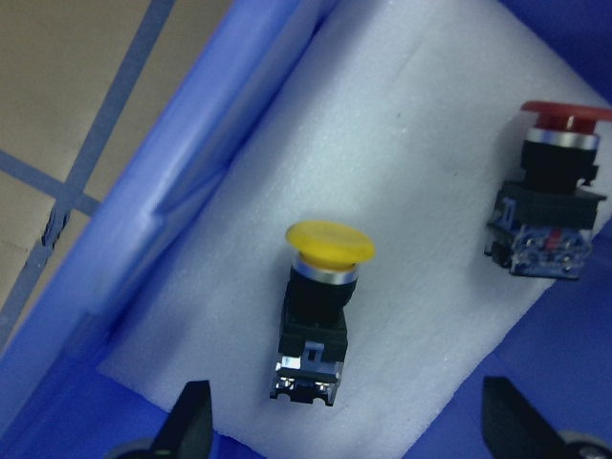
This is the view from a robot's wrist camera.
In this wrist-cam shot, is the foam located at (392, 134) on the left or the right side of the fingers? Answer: right
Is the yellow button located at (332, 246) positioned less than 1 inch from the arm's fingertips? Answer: No.
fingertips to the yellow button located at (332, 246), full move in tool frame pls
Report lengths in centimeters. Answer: left 0.3, up 5.0, forward 1.9
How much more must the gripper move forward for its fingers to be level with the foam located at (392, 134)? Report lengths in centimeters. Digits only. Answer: 5.3
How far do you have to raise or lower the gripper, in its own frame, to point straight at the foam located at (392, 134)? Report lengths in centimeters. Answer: up 9.6
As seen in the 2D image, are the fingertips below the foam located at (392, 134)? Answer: Yes.
